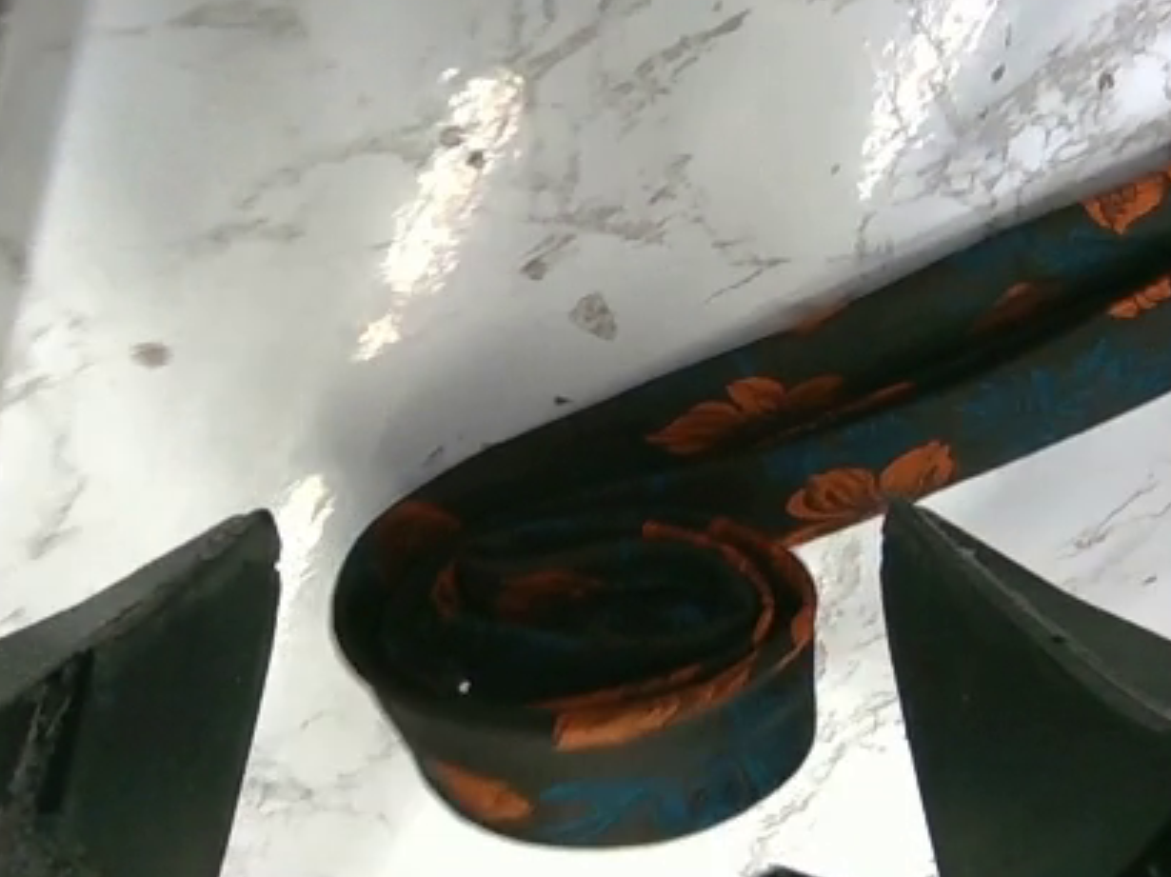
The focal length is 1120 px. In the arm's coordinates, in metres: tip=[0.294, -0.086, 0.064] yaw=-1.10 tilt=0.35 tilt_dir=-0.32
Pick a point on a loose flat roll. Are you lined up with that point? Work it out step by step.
Loose flat roll: pixel (589, 661)
Spot straight below the gripper: (498, 312)
Error right in the picture ≈ 0.004 m
Error up in the picture ≈ -0.043 m
Picture right, in the arm's axes = (cos(yaw), sin(yaw)) = (cos(-1.10), sin(-1.10)) = (0.454, -0.891)
Picture up, in the arm's axes = (-sin(yaw), cos(yaw)) = (0.891, 0.454)
Move = error right × picture right + error up × picture up = 0.004 × (0.454, -0.891) + (-0.043) × (0.891, 0.454) = (-0.036, -0.023) m
New position = tip + move = (0.294, -0.086) + (-0.036, -0.023) = (0.258, -0.109) m
Length of the move = √((-0.036)² + (-0.023)²) = 0.043 m
Lined up (within 0.02 m)? 0.043 ≥ 0.02, so no
